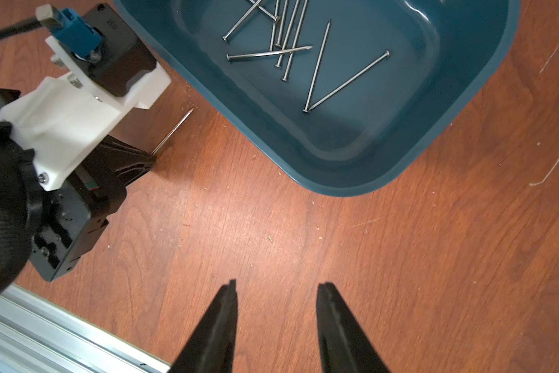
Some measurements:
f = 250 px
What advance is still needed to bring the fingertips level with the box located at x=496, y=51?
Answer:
That'd be 81 millimetres.
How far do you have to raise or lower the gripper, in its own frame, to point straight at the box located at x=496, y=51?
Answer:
Go 75 millimetres up.
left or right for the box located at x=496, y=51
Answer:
Right for the box located at x=496, y=51.
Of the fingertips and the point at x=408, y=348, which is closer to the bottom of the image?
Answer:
The point at x=408, y=348 is nearer the bottom of the image than the fingertips.
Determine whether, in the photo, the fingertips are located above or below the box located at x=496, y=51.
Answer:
The fingertips appear below the box located at x=496, y=51 in the photo.
